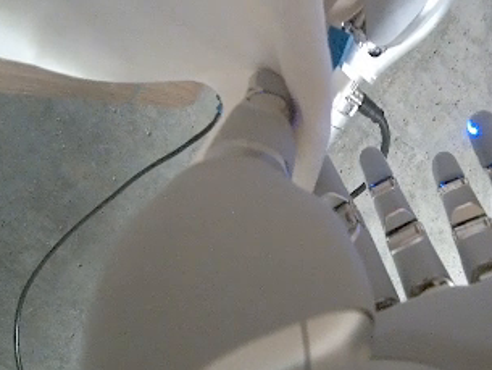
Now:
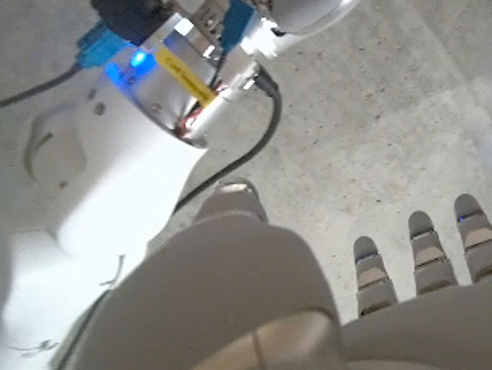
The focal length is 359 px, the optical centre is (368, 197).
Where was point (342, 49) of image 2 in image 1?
[479, 96]
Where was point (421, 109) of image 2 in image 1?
out of view
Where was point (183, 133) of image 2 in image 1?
moved
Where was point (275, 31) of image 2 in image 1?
moved
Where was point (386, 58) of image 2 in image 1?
out of view
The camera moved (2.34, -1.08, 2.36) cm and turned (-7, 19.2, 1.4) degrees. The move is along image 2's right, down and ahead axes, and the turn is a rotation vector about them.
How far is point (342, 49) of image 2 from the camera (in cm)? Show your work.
In image 1: (479, 96)
Lens distortion: small, but non-square pixels can throw off triangulation
Depth ≈ 73.8 cm
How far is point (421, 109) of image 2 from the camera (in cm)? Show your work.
In image 1: out of view, so can't triangulate
Depth ≈ 86.1 cm
